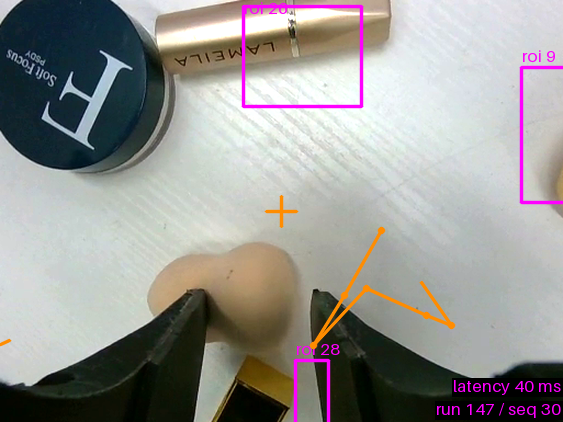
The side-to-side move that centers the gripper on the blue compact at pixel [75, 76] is 2.5 inches left.
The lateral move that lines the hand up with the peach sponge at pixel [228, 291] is 0.4 inches left.
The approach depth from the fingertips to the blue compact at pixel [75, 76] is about 2.3 inches.
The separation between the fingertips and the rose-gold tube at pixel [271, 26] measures 3.6 inches.
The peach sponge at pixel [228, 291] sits 5.8 inches from the camera.
